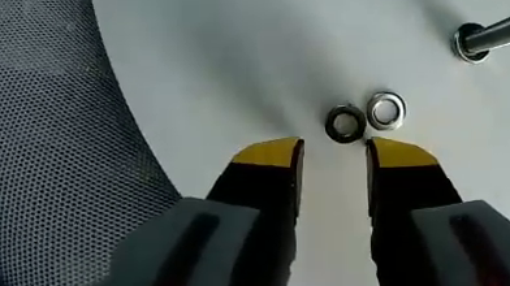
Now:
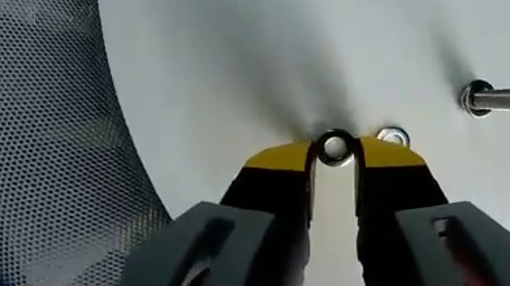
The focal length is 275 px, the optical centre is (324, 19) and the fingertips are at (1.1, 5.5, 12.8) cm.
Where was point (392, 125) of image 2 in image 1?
[384, 90]
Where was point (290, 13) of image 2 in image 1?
[272, 5]
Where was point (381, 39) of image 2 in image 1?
[360, 8]
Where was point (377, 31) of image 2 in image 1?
[355, 1]
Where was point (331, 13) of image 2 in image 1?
out of view
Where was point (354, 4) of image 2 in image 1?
out of view
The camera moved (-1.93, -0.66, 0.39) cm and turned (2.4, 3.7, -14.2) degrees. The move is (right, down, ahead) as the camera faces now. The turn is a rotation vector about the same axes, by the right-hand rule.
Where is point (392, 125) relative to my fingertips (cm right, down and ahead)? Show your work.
Same point in image 1: (384, 90)
Lens distortion: small
Corrected for the turn = (384, 90) rotated by (-2.4, -3.7, 14.2) degrees = (346, 112)
Disparity in x = 346 - 392 = -46 px
Pixels from centre = 346 - 324 = 22 px
Depth = (focal length * move right - pixels from centre * move ahead) / disparity = (275 * (-1.93) - 22 * 0.39) / (-46) = (-530.75 - 8.58) / (-46) = -539.33 / (-46) = 11.7 cm
Right of the camera: about 3.1 cm
Down from the camera: about 4.9 cm
From the fingertips = (right, down, depth) - fingertips = (3.1, 4.9, 11.7) - (1.1, 5.5, 12.8) = (2.0, -0.6, -1.1) cm
If I closed now, would that point be between the fingertips? yes
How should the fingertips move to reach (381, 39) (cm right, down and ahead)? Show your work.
Same point in image 1: (360, 8)
Lens distortion: small
Corrected for the turn = (360, 8) rotated by (-2.4, -3.7, 14.2) degrees = (342, 26)
Disparity in x = 342 - 381 = -39 px
Pixels from centre = 342 - 324 = 18 px
Depth = (focal length * move right - pixels from centre * move ahead) / disparity = (275 * (-1.93) - 18 * 0.39) / (-39) = (-530.75 - 7.02) / (-39) = -537.77 / (-39) = 13.8 cm
Right of the camera = (x - centre x) * depth / focal length = (381 - 324) * 13.8 / 275 = 2.9 cm
Down from the camera = (y - centre y) * depth / focal length = (39 - 19) * 13.8 / 275 = 1.0 cm
From the fingertips = (right, down, depth) - fingertips = (2.9, 1.0, 13.8) - (1.1, 5.5, 12.8) = (1.8, -4.5, 1.0) cm
If I closed now, would that point be between the fingertips? no
